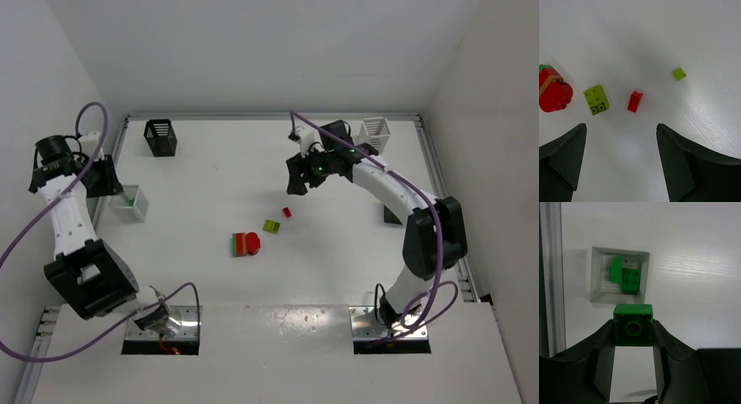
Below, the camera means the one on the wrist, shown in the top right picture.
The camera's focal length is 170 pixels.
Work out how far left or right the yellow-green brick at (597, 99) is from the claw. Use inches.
Something like 1.7 inches left.

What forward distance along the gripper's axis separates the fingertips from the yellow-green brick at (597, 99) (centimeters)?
The yellow-green brick at (597, 99): 11.8 centimeters.

